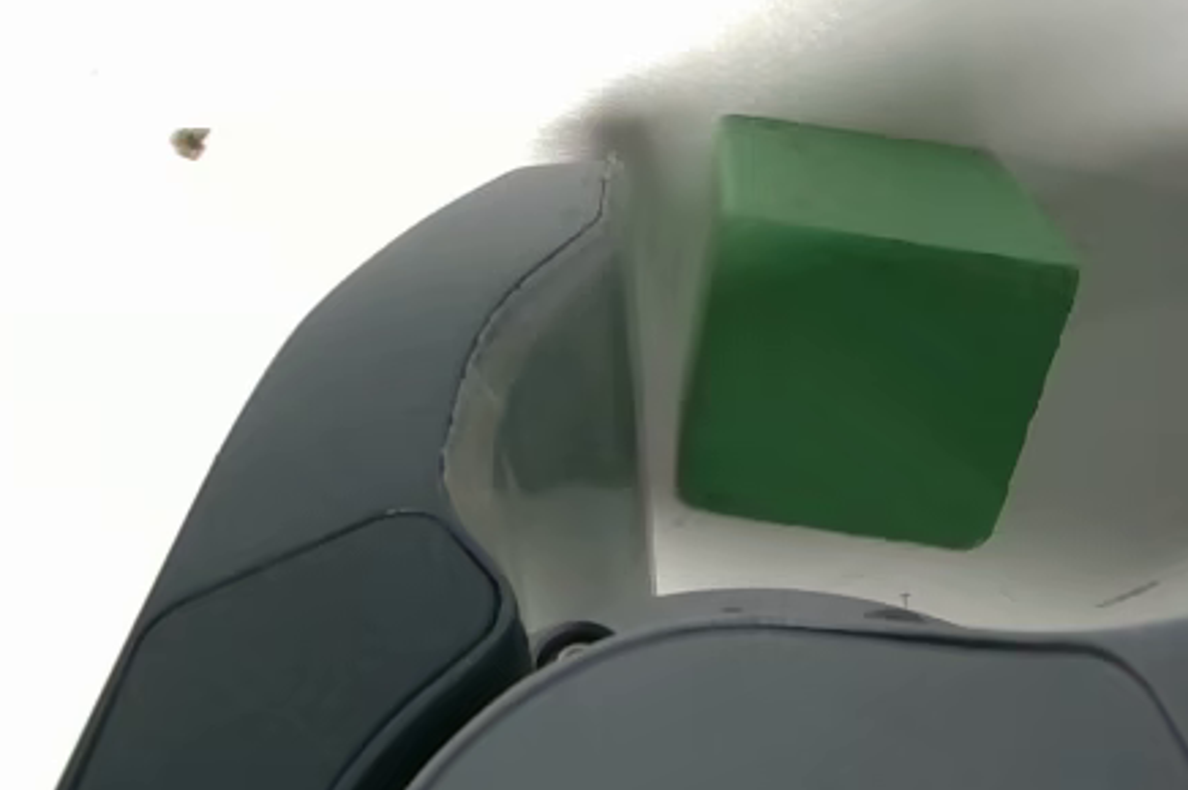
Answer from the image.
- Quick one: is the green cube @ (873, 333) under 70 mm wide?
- yes
